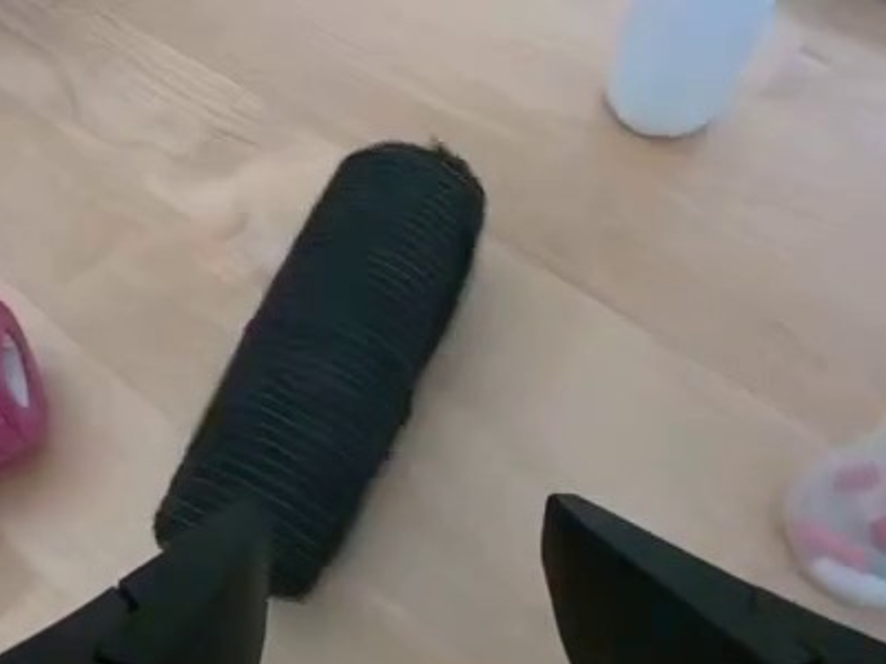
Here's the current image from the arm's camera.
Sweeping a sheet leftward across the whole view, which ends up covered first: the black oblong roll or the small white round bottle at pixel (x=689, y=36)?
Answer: the small white round bottle
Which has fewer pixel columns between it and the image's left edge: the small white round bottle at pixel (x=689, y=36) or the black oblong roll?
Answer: the black oblong roll
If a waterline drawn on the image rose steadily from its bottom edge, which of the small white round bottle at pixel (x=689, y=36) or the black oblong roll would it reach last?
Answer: the small white round bottle
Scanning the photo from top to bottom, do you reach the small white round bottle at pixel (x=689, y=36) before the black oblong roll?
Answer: yes
